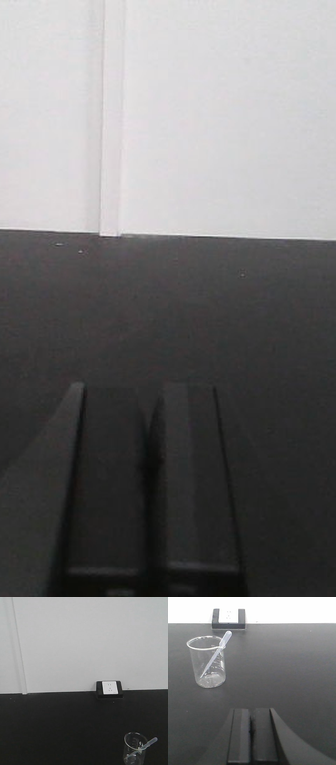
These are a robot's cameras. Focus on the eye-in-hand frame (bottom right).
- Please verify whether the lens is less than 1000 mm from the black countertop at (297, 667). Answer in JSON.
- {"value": true}
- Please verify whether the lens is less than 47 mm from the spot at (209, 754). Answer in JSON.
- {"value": false}
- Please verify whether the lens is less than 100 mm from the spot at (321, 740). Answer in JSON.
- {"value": false}
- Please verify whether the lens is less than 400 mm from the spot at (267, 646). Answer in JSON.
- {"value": false}
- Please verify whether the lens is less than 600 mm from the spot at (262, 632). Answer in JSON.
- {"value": false}
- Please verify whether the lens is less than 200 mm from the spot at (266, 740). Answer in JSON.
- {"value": true}
